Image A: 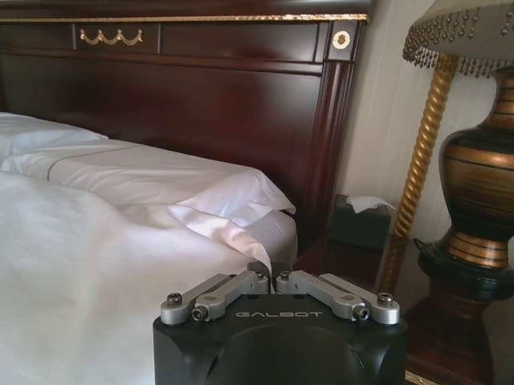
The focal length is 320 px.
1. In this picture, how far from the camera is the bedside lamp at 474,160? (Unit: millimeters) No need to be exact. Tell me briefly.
Looks like 535 mm.
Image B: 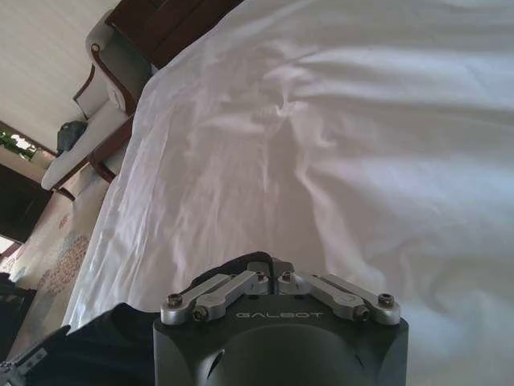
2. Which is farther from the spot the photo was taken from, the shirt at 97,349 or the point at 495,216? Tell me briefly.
That's the shirt at 97,349.
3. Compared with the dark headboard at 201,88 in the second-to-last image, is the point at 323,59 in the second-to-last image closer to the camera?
Yes.
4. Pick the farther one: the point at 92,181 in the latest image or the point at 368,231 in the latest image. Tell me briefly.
The point at 92,181 in the latest image is deeper.
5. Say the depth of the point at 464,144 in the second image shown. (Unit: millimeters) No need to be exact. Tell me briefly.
Depth: 333 mm.
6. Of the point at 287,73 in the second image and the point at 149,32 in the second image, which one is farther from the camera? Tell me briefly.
I think the point at 149,32 in the second image.
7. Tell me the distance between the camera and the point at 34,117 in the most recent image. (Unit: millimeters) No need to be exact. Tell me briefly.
Somewhere near 3559 mm.
